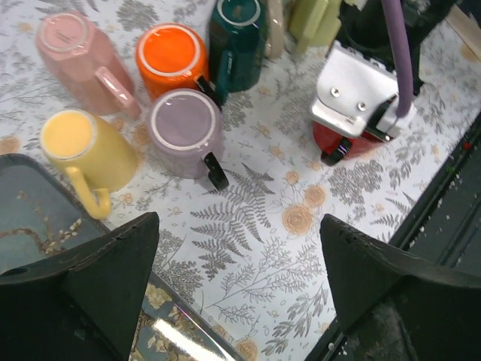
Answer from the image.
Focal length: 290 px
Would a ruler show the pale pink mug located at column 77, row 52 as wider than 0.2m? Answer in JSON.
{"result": false}
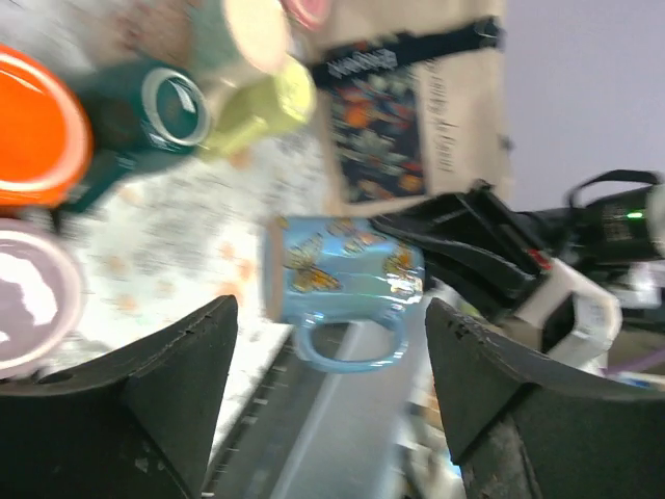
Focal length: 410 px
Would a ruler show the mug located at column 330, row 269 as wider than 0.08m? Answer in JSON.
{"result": true}
